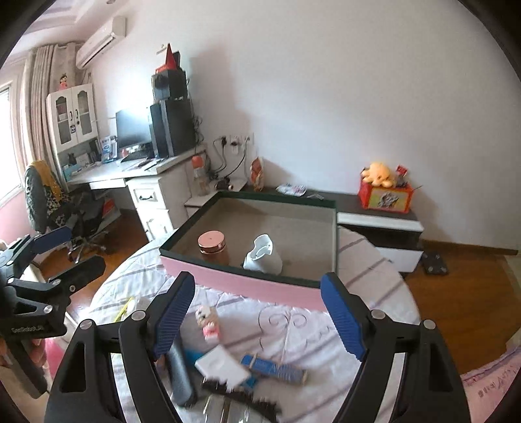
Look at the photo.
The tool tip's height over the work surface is 14.4 cm.
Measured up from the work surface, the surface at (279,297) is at 1.5 cm.
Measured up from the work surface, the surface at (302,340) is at 0.0 cm.
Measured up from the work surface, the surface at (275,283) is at 4.4 cm.
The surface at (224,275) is 3.9 cm above the work surface.
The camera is 24.3 cm above the work surface.
